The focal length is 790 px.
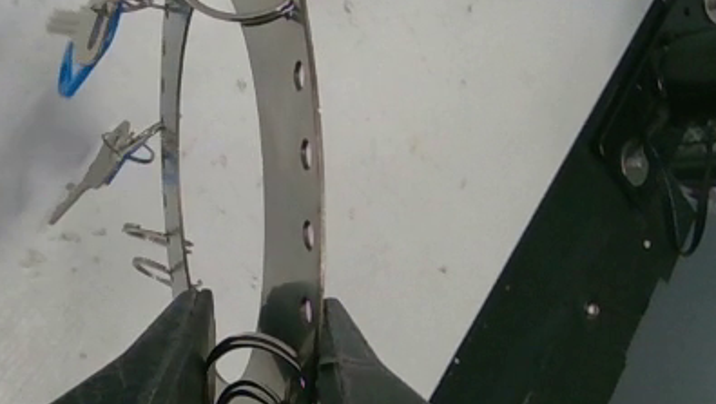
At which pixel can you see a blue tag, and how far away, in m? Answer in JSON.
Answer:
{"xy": [82, 67], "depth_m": 0.308}

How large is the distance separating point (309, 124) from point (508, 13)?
1.299 ft

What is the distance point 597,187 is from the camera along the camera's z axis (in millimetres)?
526

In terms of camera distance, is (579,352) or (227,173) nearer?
(227,173)

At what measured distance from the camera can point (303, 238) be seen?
0.363 feet

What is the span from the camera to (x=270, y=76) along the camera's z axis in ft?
0.370

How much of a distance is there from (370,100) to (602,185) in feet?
0.652

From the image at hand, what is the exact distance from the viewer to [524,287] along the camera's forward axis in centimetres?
47.9

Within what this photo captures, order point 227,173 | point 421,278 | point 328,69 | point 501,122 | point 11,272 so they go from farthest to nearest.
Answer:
point 501,122 > point 421,278 > point 328,69 > point 227,173 > point 11,272

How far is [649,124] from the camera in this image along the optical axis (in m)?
0.558

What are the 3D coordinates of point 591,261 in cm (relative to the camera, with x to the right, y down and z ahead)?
(14.9, 3.9, 51.9)

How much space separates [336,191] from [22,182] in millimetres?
154

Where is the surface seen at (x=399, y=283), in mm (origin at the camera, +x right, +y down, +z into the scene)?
(21, 43, 419)

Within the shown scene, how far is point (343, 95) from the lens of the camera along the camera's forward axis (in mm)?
400

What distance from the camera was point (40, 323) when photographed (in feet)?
0.986

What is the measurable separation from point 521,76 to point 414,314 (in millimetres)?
163

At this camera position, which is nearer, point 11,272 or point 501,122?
point 11,272

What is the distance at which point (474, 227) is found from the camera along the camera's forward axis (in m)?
0.455

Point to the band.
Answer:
(299, 138)
